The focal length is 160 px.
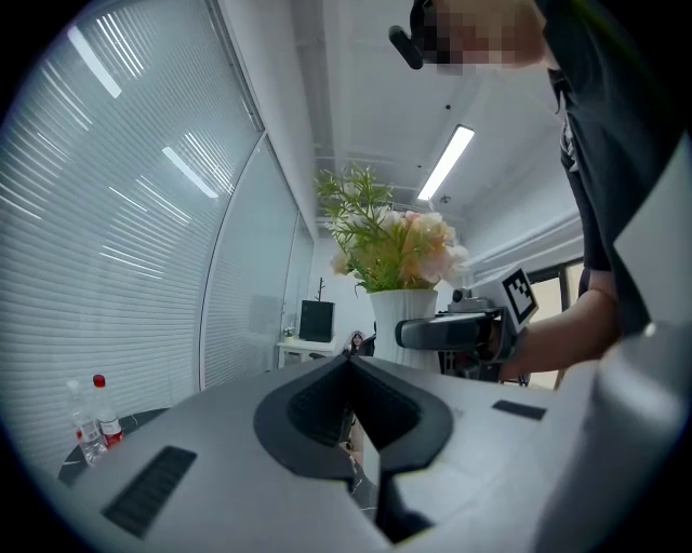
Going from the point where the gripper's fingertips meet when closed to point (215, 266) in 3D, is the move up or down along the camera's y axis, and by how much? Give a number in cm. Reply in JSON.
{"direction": "up", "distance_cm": 10.6}

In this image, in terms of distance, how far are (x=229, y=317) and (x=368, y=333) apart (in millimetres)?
2313

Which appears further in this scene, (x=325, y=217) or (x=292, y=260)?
(x=325, y=217)

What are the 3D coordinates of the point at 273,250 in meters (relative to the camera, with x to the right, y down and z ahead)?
(-0.656, -0.235, 1.385)

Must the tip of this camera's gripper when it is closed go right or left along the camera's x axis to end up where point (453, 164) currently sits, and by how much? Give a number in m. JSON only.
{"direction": "right", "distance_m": 1.189}

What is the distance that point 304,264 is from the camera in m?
2.420

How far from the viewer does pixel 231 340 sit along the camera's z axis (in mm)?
875

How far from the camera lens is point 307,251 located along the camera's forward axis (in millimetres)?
2551

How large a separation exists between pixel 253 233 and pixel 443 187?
9.565 ft

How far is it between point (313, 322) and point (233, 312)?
3.461 ft

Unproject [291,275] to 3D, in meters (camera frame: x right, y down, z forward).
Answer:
(-0.651, -0.002, 1.886)

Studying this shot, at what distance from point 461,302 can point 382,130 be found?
2.473m

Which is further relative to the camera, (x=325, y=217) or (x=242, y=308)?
(x=325, y=217)

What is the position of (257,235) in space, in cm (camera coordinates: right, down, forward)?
(-66.3, -30.2, 112.2)

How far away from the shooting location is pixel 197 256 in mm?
602

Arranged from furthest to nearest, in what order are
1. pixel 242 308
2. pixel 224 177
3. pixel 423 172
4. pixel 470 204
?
pixel 470 204
pixel 423 172
pixel 242 308
pixel 224 177

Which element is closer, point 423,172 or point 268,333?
point 268,333

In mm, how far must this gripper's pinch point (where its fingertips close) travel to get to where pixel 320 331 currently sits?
1854

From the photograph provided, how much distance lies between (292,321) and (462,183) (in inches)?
132.99

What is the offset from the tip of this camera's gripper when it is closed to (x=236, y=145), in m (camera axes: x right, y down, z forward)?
(-0.648, -0.818, 0.580)

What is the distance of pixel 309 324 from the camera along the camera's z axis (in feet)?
6.052

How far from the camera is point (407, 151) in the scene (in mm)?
1935

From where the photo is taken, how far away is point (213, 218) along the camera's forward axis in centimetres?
67.0

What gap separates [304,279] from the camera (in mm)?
2475

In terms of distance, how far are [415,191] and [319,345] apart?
292.1cm

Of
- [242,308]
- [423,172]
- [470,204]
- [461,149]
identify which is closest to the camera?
[242,308]

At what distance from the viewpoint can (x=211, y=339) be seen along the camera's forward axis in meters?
0.698
